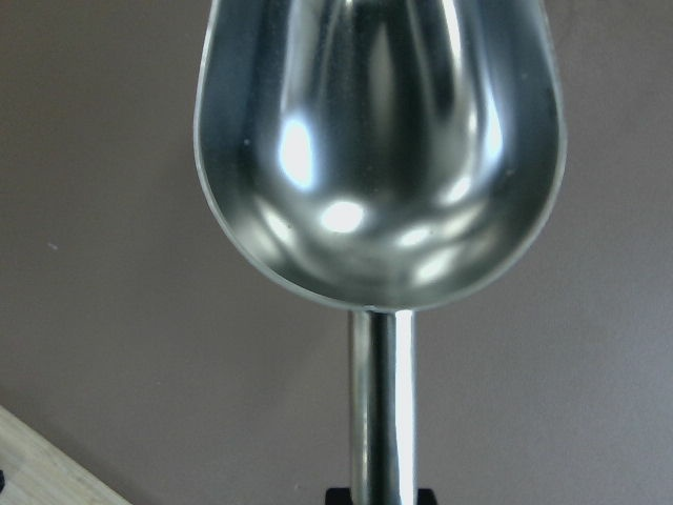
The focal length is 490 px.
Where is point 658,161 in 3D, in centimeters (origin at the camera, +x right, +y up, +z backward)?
(16.4, 4.6, -24.8)

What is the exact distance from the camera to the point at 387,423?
0.11m

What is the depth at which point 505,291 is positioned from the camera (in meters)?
0.25

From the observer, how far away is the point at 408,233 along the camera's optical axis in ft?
0.43

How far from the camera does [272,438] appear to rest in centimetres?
25.9

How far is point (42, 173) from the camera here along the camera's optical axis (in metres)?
0.26

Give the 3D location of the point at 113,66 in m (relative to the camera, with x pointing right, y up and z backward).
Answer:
(-0.121, 0.099, -0.261)

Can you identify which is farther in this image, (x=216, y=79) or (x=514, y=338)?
(x=514, y=338)

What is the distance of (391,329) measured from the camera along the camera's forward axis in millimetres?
118

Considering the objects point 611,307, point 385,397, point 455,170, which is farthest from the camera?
point 611,307

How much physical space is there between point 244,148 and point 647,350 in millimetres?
232

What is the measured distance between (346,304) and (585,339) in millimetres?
181

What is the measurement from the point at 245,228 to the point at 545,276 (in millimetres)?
179

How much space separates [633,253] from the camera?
0.25m

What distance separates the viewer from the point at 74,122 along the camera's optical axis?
26.3 centimetres

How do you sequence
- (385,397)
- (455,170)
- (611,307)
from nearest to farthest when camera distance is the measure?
(385,397), (455,170), (611,307)

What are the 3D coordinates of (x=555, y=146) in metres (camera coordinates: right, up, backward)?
(0.072, 0.035, -0.161)

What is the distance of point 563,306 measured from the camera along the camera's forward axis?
251mm

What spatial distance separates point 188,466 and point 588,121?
278 millimetres

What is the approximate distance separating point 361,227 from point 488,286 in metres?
0.14

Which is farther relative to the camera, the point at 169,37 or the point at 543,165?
the point at 169,37

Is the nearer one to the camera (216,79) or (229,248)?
(216,79)

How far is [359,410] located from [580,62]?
22.6 centimetres
